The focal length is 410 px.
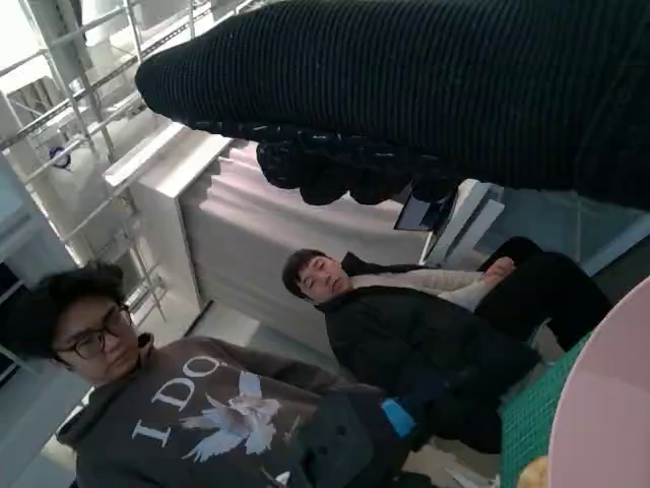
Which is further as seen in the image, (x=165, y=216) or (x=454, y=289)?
(x=165, y=216)

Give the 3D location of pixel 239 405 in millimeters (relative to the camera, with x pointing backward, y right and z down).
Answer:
(-802, -167, 320)

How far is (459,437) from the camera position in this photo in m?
1.161

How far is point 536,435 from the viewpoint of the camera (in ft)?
1.499

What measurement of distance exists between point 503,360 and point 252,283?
10.712 ft

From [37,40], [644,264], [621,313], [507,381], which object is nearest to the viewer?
[621,313]

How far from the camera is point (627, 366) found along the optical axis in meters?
0.270

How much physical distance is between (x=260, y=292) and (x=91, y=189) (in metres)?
1.867

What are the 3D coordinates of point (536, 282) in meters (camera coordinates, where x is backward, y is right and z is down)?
(-1.222, 0.641, 0.119)

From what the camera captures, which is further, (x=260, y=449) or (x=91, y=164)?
(x=91, y=164)

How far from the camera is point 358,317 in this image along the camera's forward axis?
1307mm

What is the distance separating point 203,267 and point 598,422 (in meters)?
4.334

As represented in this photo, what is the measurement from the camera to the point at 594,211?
175.6 centimetres

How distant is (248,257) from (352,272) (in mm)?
2403

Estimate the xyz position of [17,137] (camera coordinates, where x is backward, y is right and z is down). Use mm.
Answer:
(-2373, -1787, -612)

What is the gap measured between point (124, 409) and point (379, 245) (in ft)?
9.522

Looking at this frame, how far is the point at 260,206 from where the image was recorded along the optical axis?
11.871 ft

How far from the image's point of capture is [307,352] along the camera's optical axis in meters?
4.842

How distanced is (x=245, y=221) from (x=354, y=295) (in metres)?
2.315

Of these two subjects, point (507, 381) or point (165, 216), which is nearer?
point (507, 381)

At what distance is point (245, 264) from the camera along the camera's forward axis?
397.0 cm

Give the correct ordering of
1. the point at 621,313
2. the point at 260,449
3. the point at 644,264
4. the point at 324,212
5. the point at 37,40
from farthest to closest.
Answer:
the point at 324,212 → the point at 37,40 → the point at 644,264 → the point at 260,449 → the point at 621,313

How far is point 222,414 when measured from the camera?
77.7 centimetres
